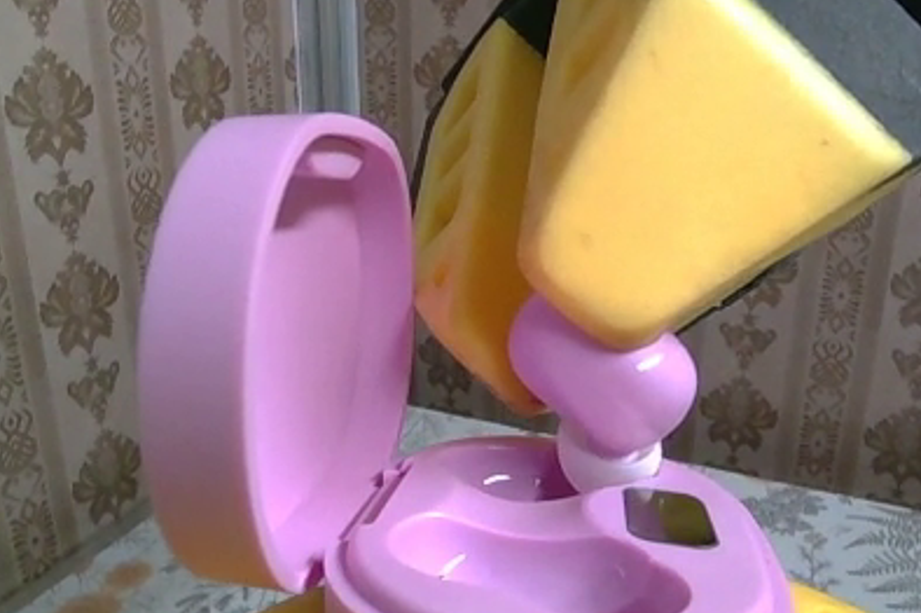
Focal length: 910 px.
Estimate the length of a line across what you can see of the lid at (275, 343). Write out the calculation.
Real size ≈ 3.5 cm
Opposite edges: (275, 118), (275, 583)
Size in pixels = 583 - 118 = 465 px
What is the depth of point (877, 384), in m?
0.75
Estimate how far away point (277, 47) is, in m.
0.78
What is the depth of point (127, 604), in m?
0.57
